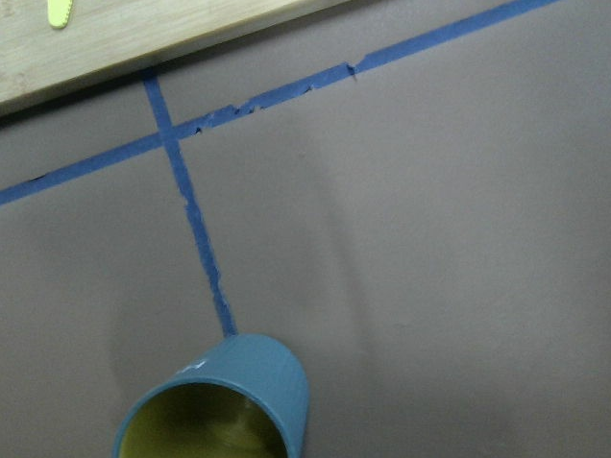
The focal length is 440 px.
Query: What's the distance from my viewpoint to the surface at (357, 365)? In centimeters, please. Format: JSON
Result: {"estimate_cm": 28.3}
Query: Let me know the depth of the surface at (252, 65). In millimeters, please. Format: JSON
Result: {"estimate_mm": 289}
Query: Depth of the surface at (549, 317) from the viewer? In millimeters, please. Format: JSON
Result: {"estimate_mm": 273}
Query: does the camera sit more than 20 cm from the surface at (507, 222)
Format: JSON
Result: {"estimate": true}
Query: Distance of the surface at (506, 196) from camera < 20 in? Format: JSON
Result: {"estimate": true}
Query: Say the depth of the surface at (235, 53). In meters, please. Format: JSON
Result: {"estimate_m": 0.290}
